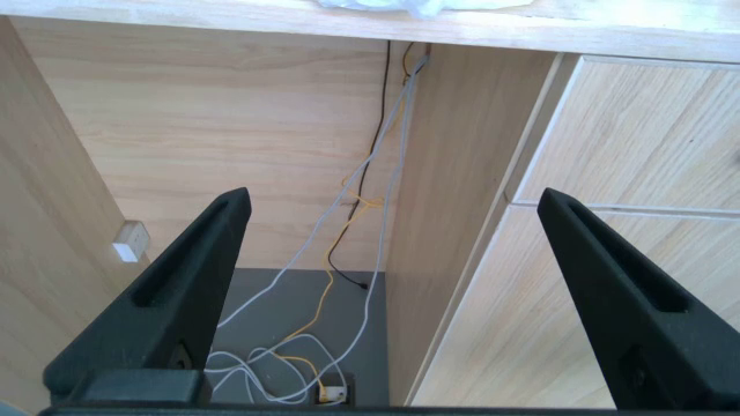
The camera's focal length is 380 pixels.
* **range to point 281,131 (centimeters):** 87.1
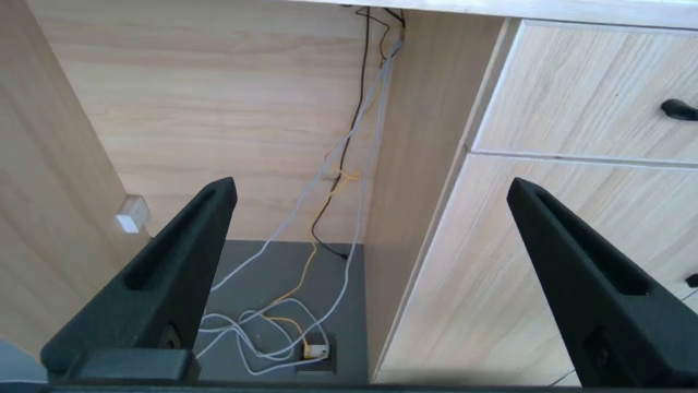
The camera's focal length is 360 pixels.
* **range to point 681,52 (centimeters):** 30.5
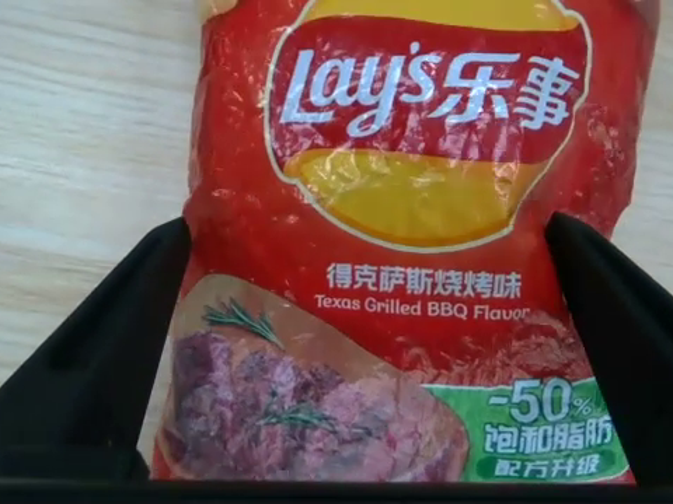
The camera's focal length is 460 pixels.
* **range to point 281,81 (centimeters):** 12.1
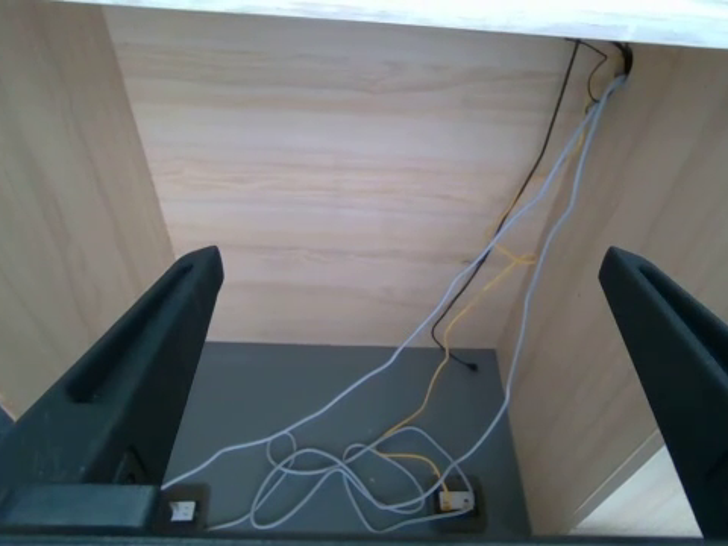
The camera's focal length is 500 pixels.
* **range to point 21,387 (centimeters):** 64.3
